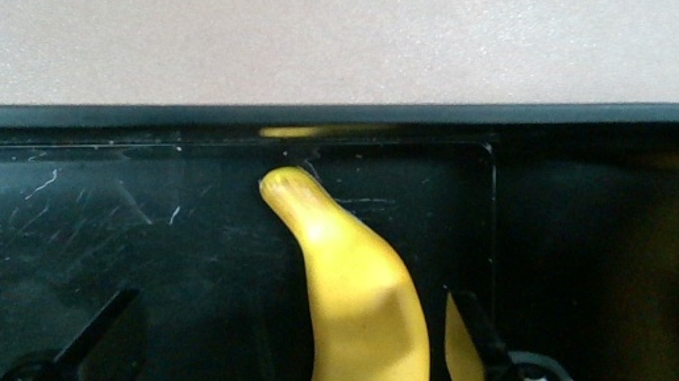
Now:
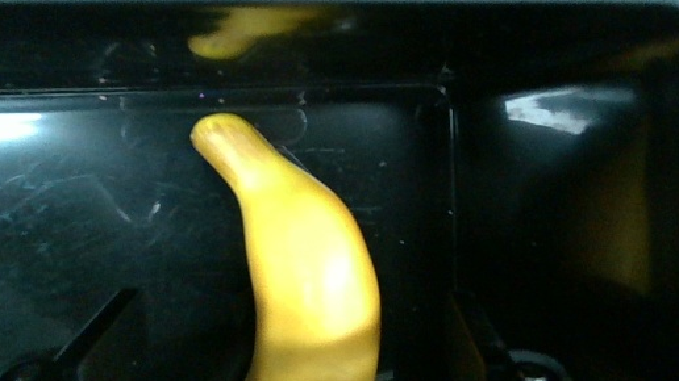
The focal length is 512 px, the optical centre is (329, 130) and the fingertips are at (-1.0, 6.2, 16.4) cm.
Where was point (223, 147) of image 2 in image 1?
[289, 200]
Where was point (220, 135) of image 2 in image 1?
[287, 189]
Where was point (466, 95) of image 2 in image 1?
[510, 158]
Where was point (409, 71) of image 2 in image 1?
[459, 132]
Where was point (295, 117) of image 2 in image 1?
[351, 169]
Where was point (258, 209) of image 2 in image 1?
[321, 256]
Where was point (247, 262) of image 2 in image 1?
[307, 294]
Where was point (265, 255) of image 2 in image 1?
[326, 294]
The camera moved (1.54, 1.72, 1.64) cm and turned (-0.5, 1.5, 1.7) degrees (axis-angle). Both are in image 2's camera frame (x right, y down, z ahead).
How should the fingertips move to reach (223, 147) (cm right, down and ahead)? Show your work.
Match in image 1: (289, 200)
Lens distortion: small
Without the rotation = (289, 200) rotated by (0.5, -1.5, -1.7) degrees = (278, 197)
Shift in x = 278 - 223 = 55 px
Pixels from centre = 278 - 329 = -51 px
Depth = (focal length * move right - pixels from centre * move ahead) / shift = (512 * 1.54 - (-51) * 1.64) / 55 = (788.48 - (-83.64)) / 55 = 872.12 / 55 = 15.9 cm
Right of the camera = (x - centre x) * depth / focal length = (223 - 329) * 15.9 / 512 = -3.3 cm
Down from the camera = (y - centre y) * depth / focal length = (147 - 130) * 15.9 / 512 = 0.5 cm
From the fingertips = (right, down, depth) - fingertips = (-3.3, 0.5, 15.9) - (-1.0, 6.2, 16.4) = (-2.3, -5.7, -0.5) cm
Is that point where the fingertips would close? no
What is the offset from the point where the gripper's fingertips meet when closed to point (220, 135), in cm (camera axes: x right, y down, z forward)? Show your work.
Match in image 1: (287, 189)
Lens distortion: small
Without the rotation = (287, 189) rotated by (0.5, -1.5, -1.7) degrees = (275, 186)
Shift in x = 275 - 220 = 55 px
Pixels from centre = 275 - 329 = -54 px
Depth = (focal length * move right - pixels from centre * move ahead) / shift = (512 * 1.54 - (-54) * 1.64) / 55 = (788.48 - (-88.56)) / 55 = 877.04 / 55 = 15.9 cm
Right of the camera = (x - centre x) * depth / focal length = (220 - 329) * 15.9 / 512 = -3.4 cm
Down from the camera = (y - centre y) * depth / focal length = (135 - 130) * 15.9 / 512 = 0.2 cm
From the fingertips = (right, down, depth) - fingertips = (-3.4, 0.2, 15.9) - (-1.0, 6.2, 16.4) = (-2.4, -6.0, -0.5) cm
Is that point where the fingertips would close? no
